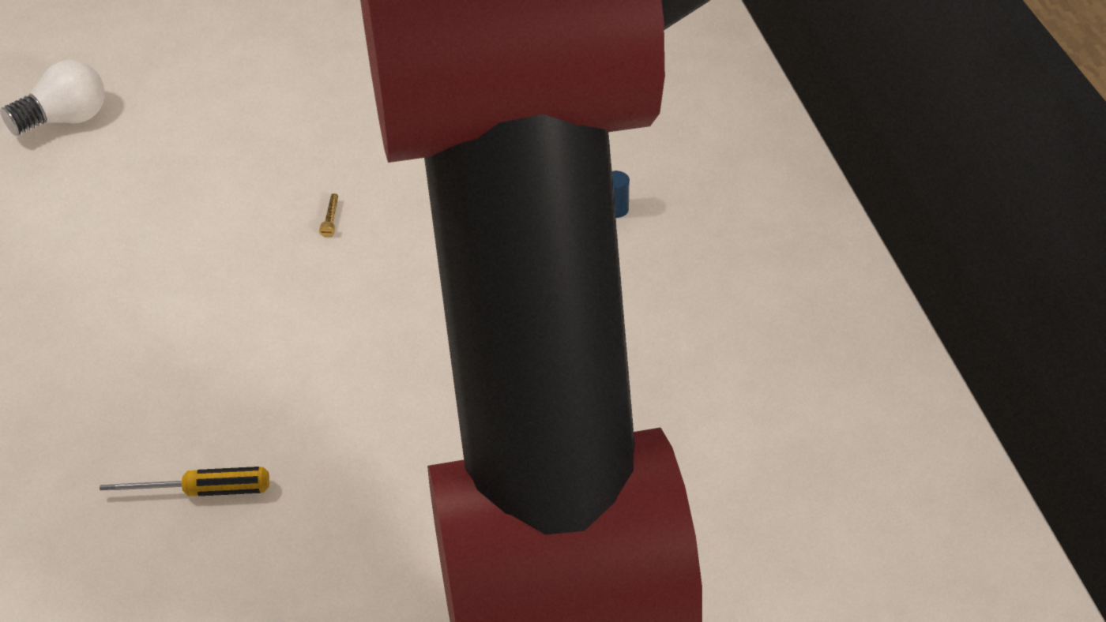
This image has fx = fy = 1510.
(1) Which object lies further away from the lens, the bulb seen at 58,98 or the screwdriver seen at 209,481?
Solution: bulb
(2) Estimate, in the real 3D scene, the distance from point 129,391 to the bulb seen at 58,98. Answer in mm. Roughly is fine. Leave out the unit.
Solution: 301
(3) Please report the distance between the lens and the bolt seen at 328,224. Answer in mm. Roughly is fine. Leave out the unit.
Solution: 1124
